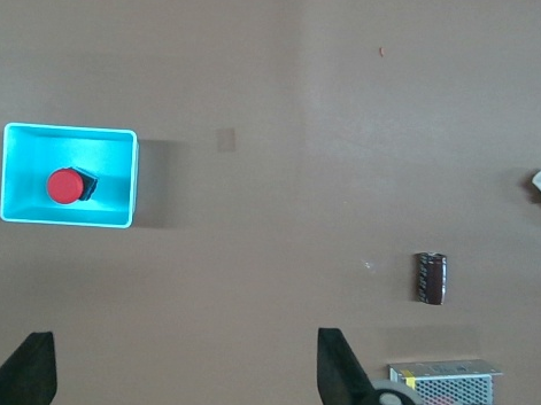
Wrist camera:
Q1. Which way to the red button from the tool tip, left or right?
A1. left

